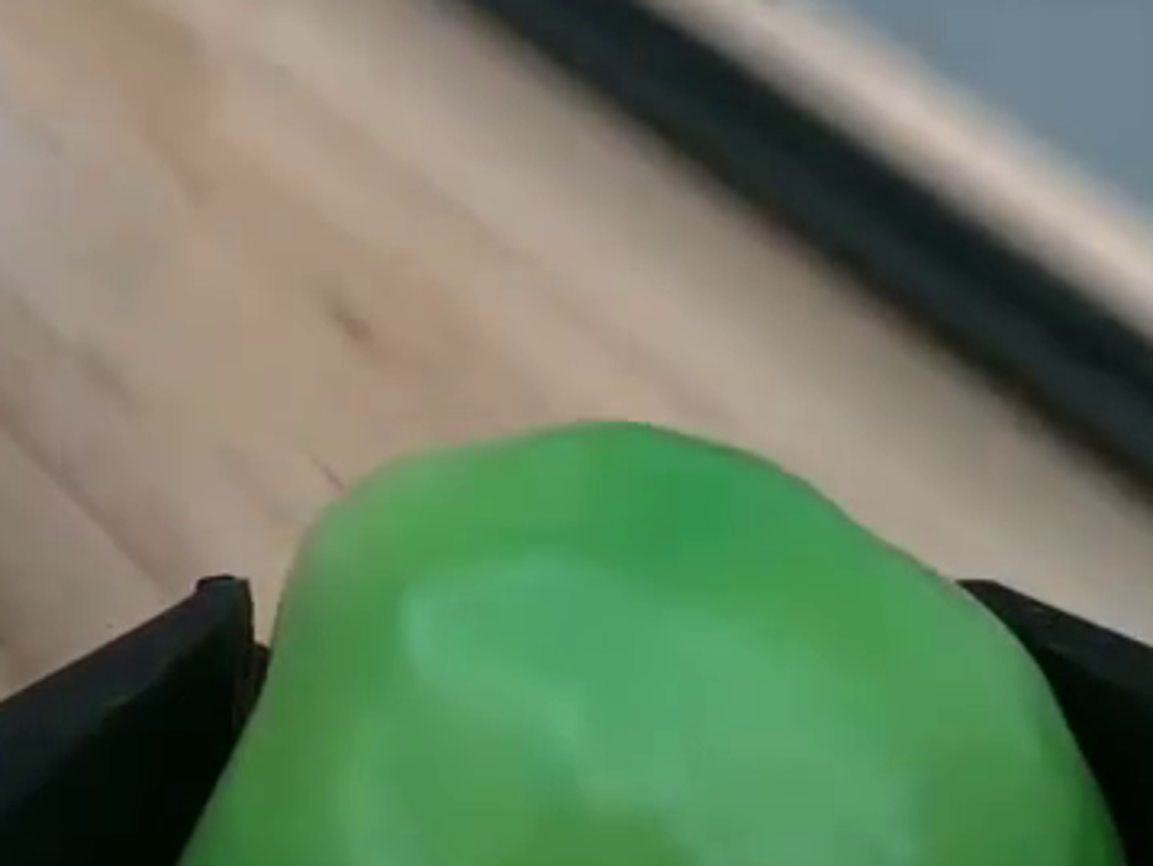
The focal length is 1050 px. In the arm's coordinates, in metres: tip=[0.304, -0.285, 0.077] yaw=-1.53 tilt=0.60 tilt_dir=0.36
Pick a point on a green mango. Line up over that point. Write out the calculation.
Green mango: pixel (658, 771)
Spot straight below the gripper: (615, 616)
Error right in the picture ≈ 0.008 m
Error up in the picture ≈ -0.011 m
Picture right, in the arm's axes = (cos(yaw), sin(yaw)) = (cos(-1.53), sin(-1.53)) = (0.041, -0.999)
Picture up, in the arm's axes = (-sin(yaw), cos(yaw)) = (0.999, 0.041)
Move = error right × picture right + error up × picture up = 0.008 × (0.041, -0.999) + (-0.011) × (0.999, 0.041) = (-0.011, -0.008) m
New position = tip + move = (0.304, -0.285) + (-0.011, -0.008) = (0.293, -0.293) m
Distance to move = √((-0.011)² + (-0.008)²) = 0.014 m
Lined up already (within 0.02 m)? 0.014 < 0.02, so yes
